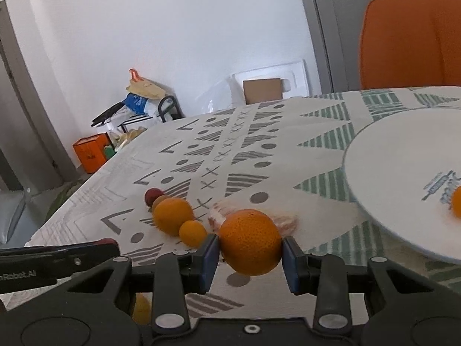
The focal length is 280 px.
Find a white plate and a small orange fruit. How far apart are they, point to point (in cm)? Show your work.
White plate: pixel (396, 161), depth ≈ 24.2 cm
Small orange fruit: pixel (249, 236), depth ≈ 12.6 cm
Difference across the image ≈ 14.5 cm
Depth difference = 24.2 − 12.6 = 11.6 cm
Distance = √(difference across the image² + depth difference²) = √(14.5² + 11.6²) = 18.6 cm
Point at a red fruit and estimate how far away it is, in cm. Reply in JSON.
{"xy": [154, 192], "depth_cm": 30.4}
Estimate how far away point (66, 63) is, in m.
1.917
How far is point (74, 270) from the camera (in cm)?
15.5
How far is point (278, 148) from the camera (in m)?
0.338
